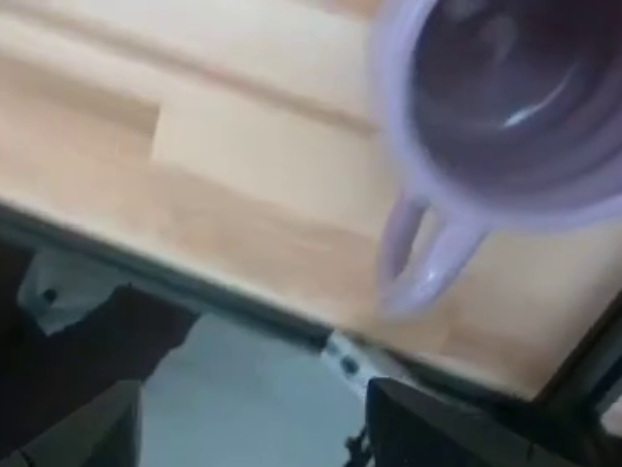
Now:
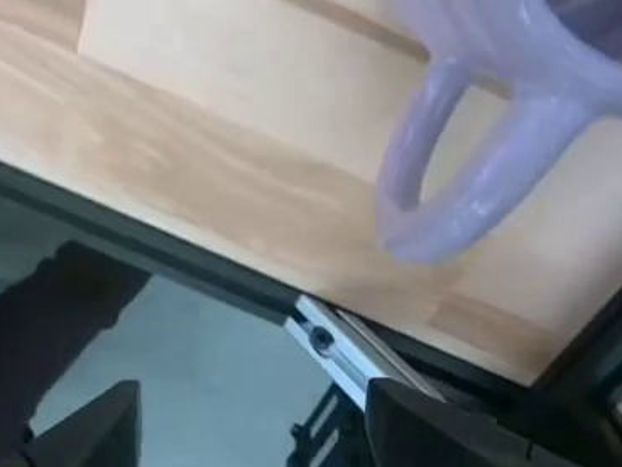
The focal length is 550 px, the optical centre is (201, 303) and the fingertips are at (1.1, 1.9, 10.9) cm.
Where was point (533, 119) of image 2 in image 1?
[444, 236]
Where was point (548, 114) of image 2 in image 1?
[452, 235]
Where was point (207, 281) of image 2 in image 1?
[254, 321]
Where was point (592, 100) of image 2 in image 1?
[477, 228]
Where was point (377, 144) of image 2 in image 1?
[380, 217]
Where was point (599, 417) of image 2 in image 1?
[583, 427]
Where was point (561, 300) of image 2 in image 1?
[554, 329]
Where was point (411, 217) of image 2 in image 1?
[394, 284]
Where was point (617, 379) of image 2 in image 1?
[599, 396]
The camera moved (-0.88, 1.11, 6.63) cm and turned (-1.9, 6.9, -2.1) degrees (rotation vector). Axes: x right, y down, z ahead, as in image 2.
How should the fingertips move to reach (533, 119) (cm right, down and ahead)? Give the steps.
Match in image 1: (444, 236)
Lens distortion: small
Corrected for the turn = (444, 236) rotated by (1.9, -6.9, 2.1) degrees = (372, 228)
Disparity in x = 372 − 533 = -161 px
Pixels from centre = 372 − 201 = 171 px
Depth = (focal length × move right − pixels from centre × move ahead) ÷ disparity = (550 × (-0.88) − 171 × 6.63) ÷ (-161) = (-484 − 1133.73) ÷ (-161) = -1617.73 ÷ (-161) = 10.0 cm
Right of the camera = (x − centre x) × depth ÷ focal length = (533 − 201) × 10.0 ÷ 550 = 6.0 cm
Down from the camera = (y − centre y) × depth ÷ focal length = (119 − 303) × 10.0 ÷ 550 = -3.3 cm
Offset = (right, down, depth) − fingertips = (6.0, -3.3, 10.0) − (1.1, 1.9, 10.9) = (4.9, -5.2, -0.9) cm
Is that point where the fingertips would close? no
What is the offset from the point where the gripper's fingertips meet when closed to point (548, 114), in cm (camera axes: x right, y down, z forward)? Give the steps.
Match in image 1: (452, 235)
Lens distortion: small
Corrected for the turn = (452, 235) rotated by (1.9, -6.9, 2.1) degrees = (379, 228)
Disparity in x = 379 − 548 = -169 px
Pixels from centre = 379 − 201 = 178 px
Depth = (focal length × move right − pixels from centre × move ahead) ÷ disparity = (550 × (-0.88) − 178 × 6.63) ÷ (-169) = (-484 − 1180.14) ÷ (-169) = -1664.14 ÷ (-169) = 9.8 cm
Right of the camera = (x − centre x) × depth ÷ focal length = (548 − 201) × 9.8 ÷ 550 = 6.2 cm
Down from the camera = (y − centre y) × depth ÷ focal length = (114 − 303) × 9.8 ÷ 550 = -3.4 cm
Offset = (right, down, depth) − fingertips = (6.2, -3.4, 9.8) − (1.1, 1.9, 10.9) = (5.1, -5.3, -1.1) cm
Is that point where the fingertips would close? no
